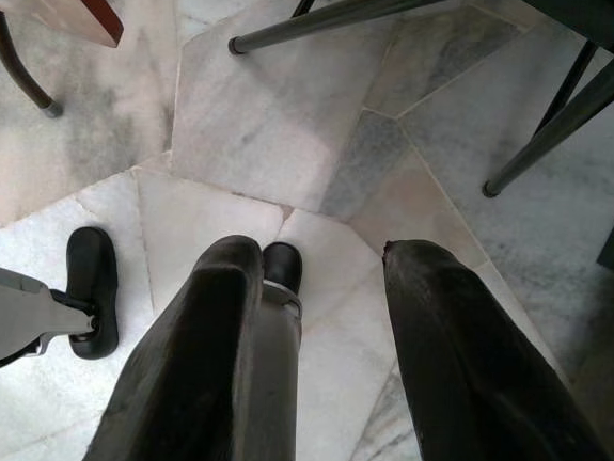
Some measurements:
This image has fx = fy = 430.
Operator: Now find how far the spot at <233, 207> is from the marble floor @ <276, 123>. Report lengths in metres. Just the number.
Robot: 0.143
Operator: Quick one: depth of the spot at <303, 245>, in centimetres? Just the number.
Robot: 64.8
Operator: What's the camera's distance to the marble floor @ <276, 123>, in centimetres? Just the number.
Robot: 64.6
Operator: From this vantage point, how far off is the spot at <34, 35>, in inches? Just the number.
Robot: 25.1
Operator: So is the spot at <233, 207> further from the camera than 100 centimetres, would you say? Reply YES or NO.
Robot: NO
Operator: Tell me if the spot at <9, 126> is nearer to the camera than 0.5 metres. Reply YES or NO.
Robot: NO
